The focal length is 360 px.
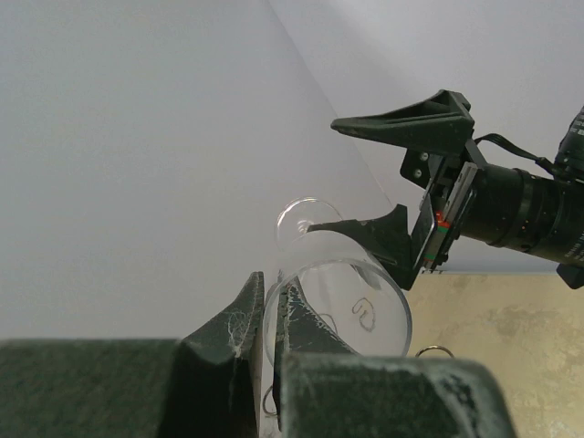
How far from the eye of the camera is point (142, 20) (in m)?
0.65

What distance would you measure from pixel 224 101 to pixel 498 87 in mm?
539

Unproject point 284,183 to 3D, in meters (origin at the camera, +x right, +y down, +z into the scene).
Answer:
(-0.028, -0.088, 0.819)

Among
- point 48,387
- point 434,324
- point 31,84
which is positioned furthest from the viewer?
point 434,324

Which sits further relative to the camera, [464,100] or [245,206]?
[245,206]

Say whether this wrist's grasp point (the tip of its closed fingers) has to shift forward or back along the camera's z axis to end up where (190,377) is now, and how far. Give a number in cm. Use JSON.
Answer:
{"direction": "back", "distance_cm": 10.7}

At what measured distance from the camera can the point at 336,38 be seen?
809 mm

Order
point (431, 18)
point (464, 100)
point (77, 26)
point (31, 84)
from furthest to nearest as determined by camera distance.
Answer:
point (431, 18) → point (77, 26) → point (31, 84) → point (464, 100)

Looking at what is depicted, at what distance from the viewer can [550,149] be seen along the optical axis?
2.222ft

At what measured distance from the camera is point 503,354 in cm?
70.8

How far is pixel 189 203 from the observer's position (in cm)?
68.0

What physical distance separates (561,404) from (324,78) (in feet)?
2.70

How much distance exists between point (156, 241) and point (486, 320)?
72.6 cm

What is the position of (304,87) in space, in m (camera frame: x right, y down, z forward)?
(0.019, -0.334, 0.877)

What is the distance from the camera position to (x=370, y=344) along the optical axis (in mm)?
147

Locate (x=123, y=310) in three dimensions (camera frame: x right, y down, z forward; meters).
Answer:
(-0.296, 0.152, 0.603)

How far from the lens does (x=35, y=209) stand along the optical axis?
535 mm

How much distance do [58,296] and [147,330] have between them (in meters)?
0.15

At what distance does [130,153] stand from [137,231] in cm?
13.8

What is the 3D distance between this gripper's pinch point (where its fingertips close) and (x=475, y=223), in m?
0.17

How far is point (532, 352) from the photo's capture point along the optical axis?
2.219 feet

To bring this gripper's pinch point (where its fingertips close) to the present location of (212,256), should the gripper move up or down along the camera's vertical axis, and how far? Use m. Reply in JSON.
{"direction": "down", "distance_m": 0.044}

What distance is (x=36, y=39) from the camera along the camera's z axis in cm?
54.9

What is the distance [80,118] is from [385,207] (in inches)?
30.29

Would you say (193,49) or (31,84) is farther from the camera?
(193,49)

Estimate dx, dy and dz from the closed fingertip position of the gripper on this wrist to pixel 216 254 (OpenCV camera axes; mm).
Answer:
(-151, 39, 558)

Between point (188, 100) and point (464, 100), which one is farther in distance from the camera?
point (188, 100)
